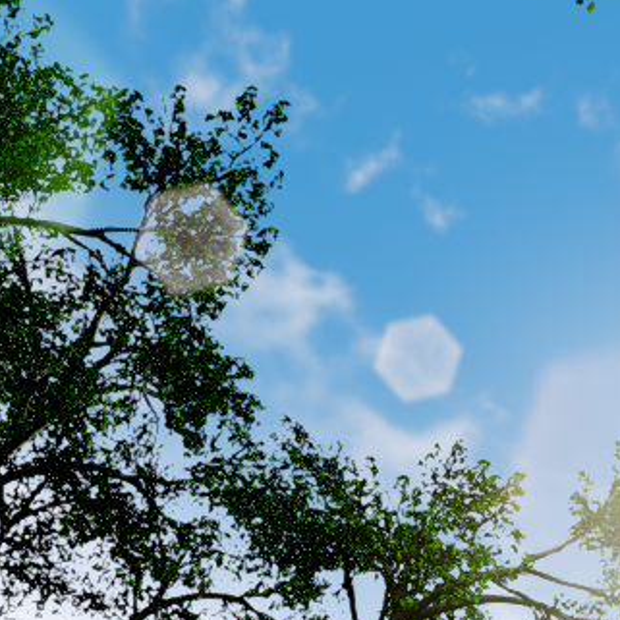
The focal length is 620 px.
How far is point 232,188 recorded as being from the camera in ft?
77.5

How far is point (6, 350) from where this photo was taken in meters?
11.1

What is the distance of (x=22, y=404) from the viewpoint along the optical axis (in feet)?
100

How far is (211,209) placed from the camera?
15095mm

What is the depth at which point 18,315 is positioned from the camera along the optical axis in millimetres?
10292

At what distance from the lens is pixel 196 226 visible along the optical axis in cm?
1553
